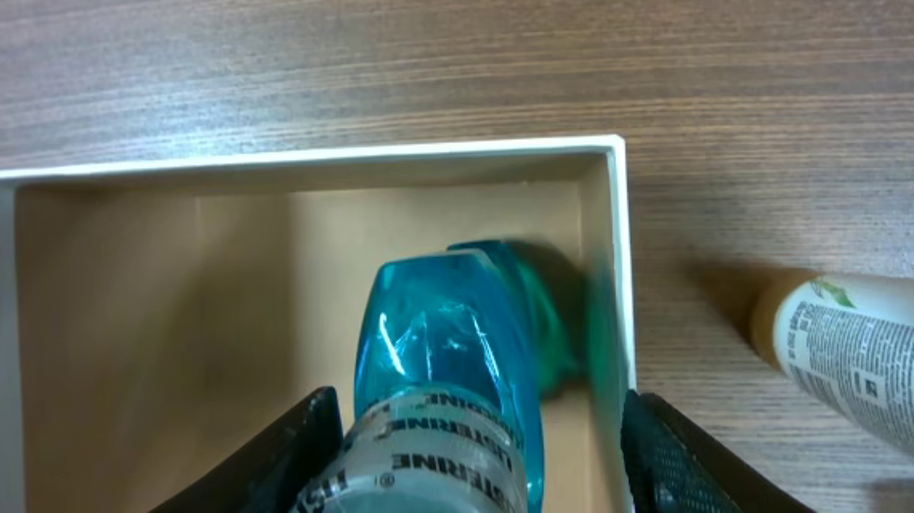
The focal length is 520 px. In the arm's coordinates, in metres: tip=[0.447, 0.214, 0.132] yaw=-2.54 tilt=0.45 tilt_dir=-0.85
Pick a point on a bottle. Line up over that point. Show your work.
Bottle: at (893, 345)
Spot straight below the gripper: (494, 413)
Error right in the picture ~ 0.105 m
Error up in the picture ~ 0.003 m
Picture right, in the arm's axes = (cos(yaw), sin(yaw)) = (cos(-2.54), sin(-2.54)) = (-0.824, -0.566)
Picture up, in the arm's axes = (-sin(yaw), cos(yaw)) = (0.566, -0.824)
Move = error right * picture right + error up * picture up = 0.105 * (-0.824, -0.566) + 0.003 * (0.566, -0.824) = (-0.085, -0.062) m
New position = tip + move = (0.447, 0.214) + (-0.085, -0.062) = (0.362, 0.152) m
Length of the move = sqrt((-0.085)**2 + (-0.062)**2) = 0.105 m
Lined up already (within 0.02 m)? 0.105 >= 0.02, so no
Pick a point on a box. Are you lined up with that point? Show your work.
Box: at (181, 270)
Spot straight below the gripper: (494, 413)
Error right in the picture ~ -0.150 m
Error up in the picture ~ 0.015 m
Picture right, in the arm's axes = (cos(yaw), sin(yaw)) = (cos(-2.54), sin(-2.54)) = (-0.824, -0.566)
Picture up, in the arm's axes = (-sin(yaw), cos(yaw)) = (0.566, -0.824)
Move = error right * picture right + error up * picture up = -0.150 * (-0.824, -0.566) + 0.015 * (0.566, -0.824) = (0.132, 0.073) m
New position = tip + move = (0.447, 0.214) + (0.132, 0.073) = (0.579, 0.287) m
Length of the move = sqrt(0.132**2 + 0.073**2) = 0.151 m
Lined up (within 0.02 m)? 0.151 >= 0.02, so no
